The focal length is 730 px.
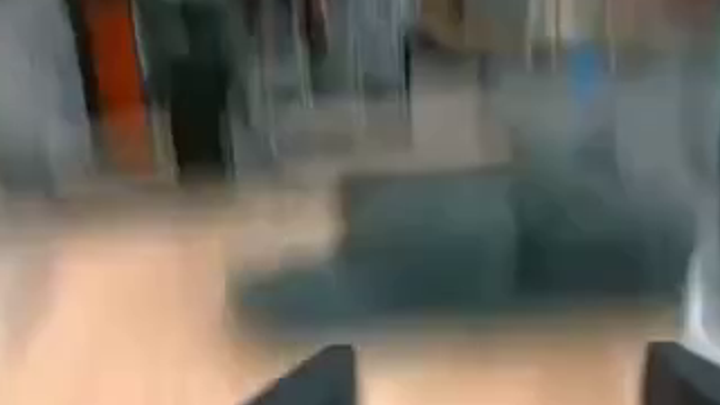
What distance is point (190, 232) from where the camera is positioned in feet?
1.736

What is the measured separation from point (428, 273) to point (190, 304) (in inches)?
6.01

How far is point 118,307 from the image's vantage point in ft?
1.484

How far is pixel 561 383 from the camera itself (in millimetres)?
381

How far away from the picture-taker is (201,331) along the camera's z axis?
1.405 feet

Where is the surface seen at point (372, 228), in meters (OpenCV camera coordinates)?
(0.010, 0.018, 0.498)

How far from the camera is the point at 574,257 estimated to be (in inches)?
19.17

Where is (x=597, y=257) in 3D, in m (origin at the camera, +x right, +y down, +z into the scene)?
(0.165, 0.038, 0.486)

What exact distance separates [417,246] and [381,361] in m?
0.113

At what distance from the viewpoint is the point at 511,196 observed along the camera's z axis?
498 mm

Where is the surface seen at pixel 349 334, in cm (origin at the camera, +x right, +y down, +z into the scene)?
(-0.5, 7.8, 42.3)

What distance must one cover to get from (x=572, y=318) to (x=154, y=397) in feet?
0.802

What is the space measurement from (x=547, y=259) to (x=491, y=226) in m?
0.046

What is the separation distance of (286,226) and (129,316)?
135 millimetres

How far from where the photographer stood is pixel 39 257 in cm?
50.2

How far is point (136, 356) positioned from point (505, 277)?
231 mm

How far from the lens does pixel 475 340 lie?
16.37 inches

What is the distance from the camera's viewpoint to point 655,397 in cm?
9.4
